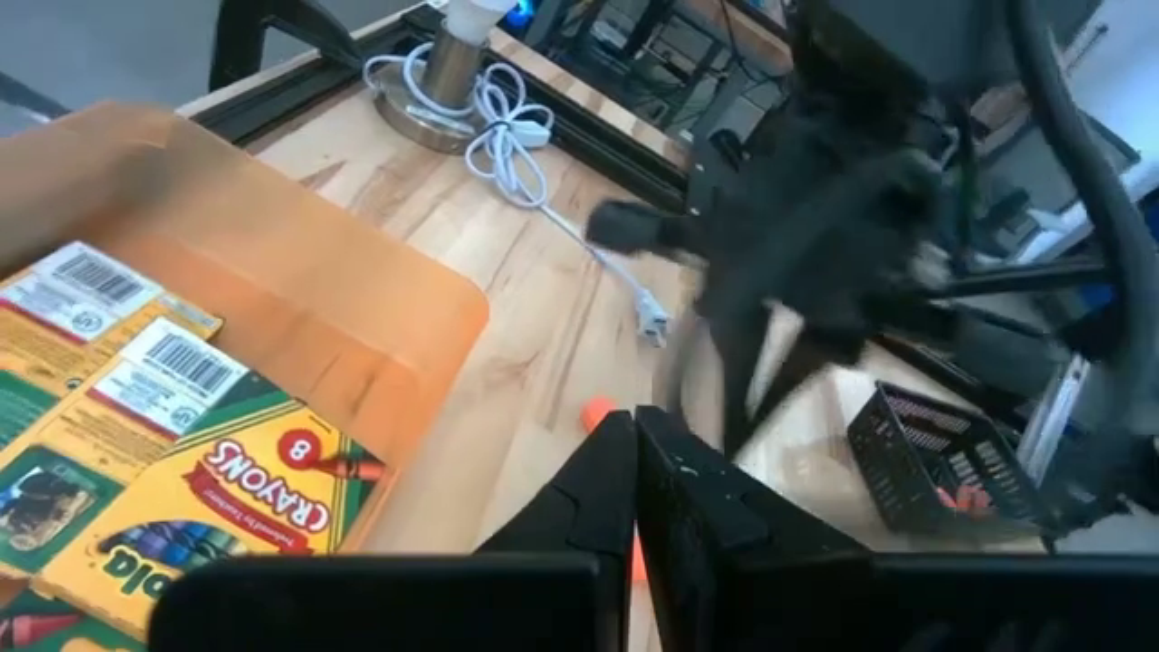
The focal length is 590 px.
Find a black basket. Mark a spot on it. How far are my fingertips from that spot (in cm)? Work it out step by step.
Where the fingertips would meet: at (637, 434), depth ≈ 11.0 cm
Black basket: at (895, 441), depth ≈ 44.4 cm
Forward = object depth - fingertip depth = 44.4 - 11.0 = 33.4 cm
Right of the fingertips ≈ 22.7 cm
Down from the fingertips ≈ 6.4 cm
Total distance = √(forward² + right² + down²) = √(33.4² + 22.7² + 6.4²) = 40.9 cm
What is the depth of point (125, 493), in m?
0.197
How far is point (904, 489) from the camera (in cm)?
42.9
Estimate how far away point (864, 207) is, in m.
0.177
